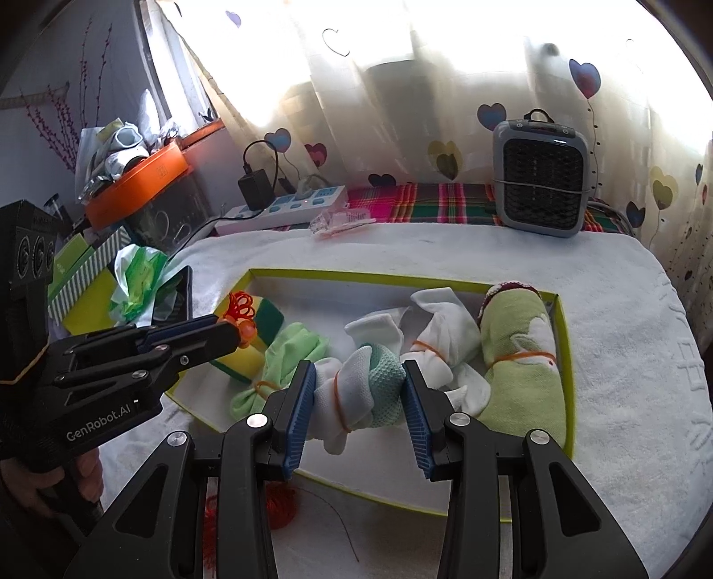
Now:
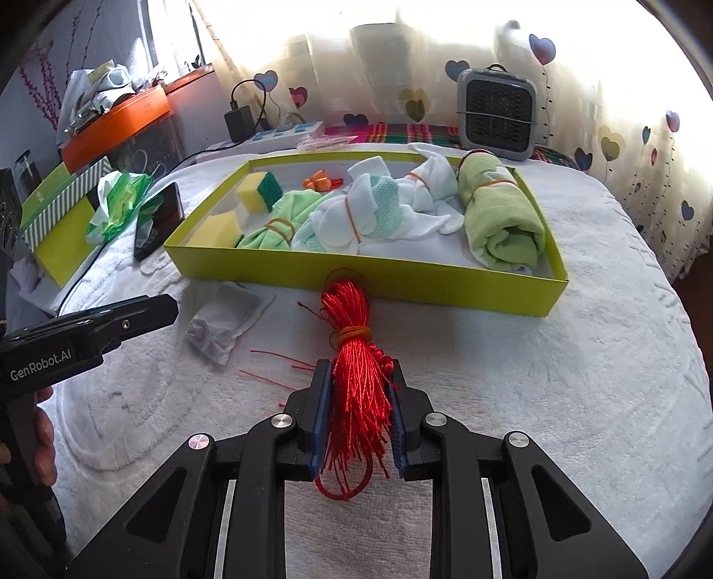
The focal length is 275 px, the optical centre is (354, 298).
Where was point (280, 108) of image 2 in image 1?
[298, 169]
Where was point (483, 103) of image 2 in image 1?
[524, 170]
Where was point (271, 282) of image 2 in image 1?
hidden
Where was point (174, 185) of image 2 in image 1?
[187, 270]
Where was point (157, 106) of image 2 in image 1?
[172, 168]
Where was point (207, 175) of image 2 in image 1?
[222, 257]
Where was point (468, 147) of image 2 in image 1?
[506, 225]
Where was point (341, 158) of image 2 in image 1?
[348, 278]
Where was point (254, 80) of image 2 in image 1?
[265, 141]
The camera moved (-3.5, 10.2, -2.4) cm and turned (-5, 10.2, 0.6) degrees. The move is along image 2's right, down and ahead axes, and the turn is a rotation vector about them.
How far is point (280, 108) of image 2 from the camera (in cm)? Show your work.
Same point in image 1: (298, 169)
Lens distortion: too large to triangulate
Depth ≈ 42.2 cm
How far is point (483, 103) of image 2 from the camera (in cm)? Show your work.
Same point in image 1: (524, 170)
Lens distortion: too large to triangulate
Depth ≈ 26.9 cm
